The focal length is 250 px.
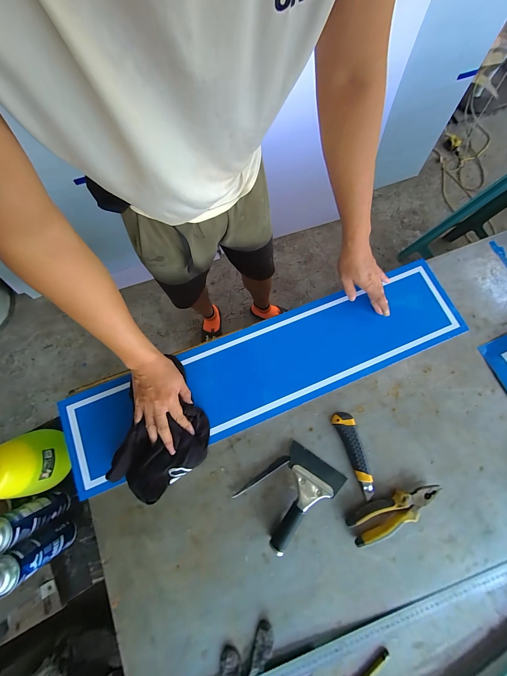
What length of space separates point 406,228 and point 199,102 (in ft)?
5.40

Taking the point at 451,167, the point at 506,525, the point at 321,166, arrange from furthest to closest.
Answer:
the point at 451,167 → the point at 321,166 → the point at 506,525

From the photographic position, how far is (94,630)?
0.94 meters

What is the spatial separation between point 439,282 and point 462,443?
14.21 inches

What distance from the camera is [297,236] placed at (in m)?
1.49

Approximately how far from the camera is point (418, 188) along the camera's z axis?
5.047 ft

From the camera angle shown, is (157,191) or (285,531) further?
(285,531)

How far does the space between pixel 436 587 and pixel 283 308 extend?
3.651 feet

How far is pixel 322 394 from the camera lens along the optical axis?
0.54m

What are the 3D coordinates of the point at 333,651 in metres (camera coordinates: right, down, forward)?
(0.138, 0.542, 0.426)

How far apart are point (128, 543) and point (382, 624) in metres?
0.48

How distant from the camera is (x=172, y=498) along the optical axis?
48.2 cm

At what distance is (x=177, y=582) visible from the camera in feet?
1.48

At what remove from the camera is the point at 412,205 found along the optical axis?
4.993ft

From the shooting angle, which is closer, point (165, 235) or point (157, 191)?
point (157, 191)

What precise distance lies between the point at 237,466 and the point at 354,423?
0.25m

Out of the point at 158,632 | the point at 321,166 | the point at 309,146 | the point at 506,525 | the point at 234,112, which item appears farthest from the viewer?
the point at 321,166

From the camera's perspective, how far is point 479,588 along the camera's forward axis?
45.2 cm

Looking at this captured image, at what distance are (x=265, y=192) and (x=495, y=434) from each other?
740 millimetres

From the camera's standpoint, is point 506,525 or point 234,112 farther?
point 506,525

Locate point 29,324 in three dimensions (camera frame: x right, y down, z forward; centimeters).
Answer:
(-120.3, -7.1, 132.3)

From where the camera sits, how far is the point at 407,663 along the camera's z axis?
1.393 ft

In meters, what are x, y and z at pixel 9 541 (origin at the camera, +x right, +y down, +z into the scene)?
(-0.470, 0.391, 0.474)
